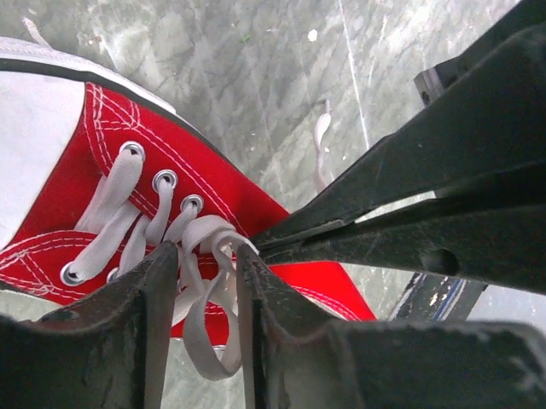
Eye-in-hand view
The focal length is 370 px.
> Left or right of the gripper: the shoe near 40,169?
left
